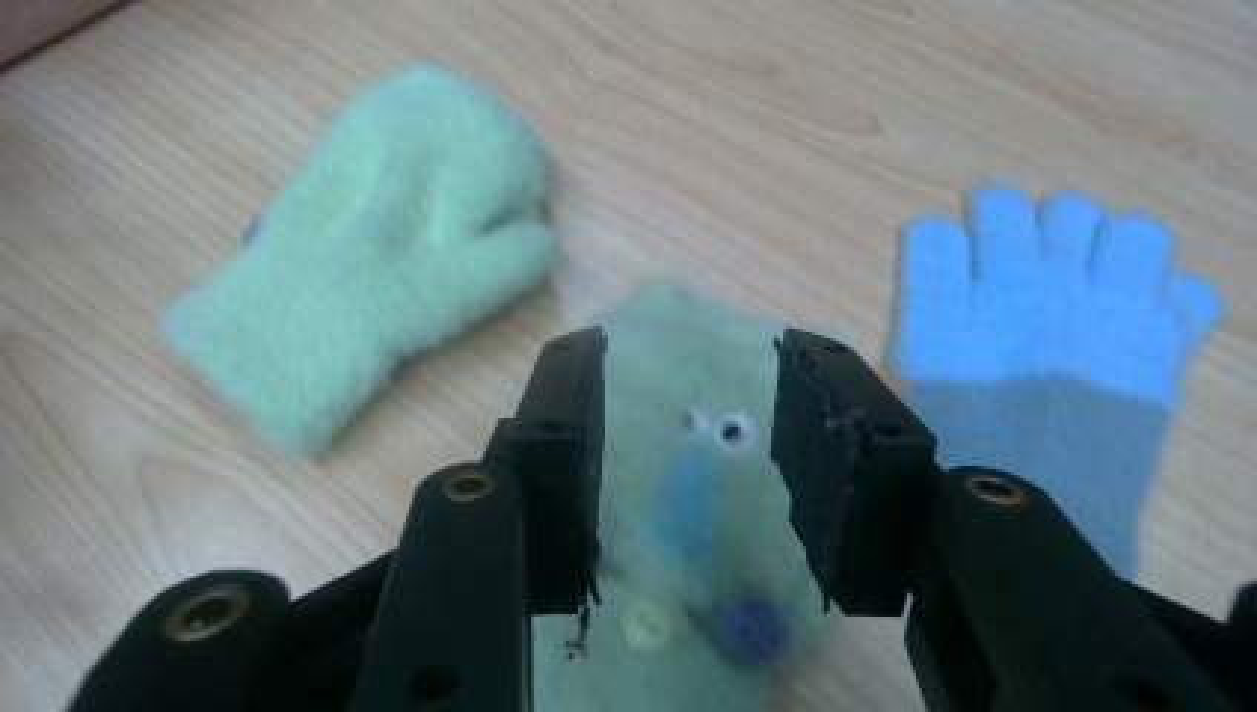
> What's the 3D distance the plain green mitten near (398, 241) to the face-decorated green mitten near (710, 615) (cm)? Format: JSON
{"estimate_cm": 12.0}
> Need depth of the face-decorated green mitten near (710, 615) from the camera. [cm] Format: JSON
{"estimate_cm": 13.5}
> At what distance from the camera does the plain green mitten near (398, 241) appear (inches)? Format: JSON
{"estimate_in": 6.7}
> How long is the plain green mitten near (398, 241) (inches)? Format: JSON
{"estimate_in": 4.2}
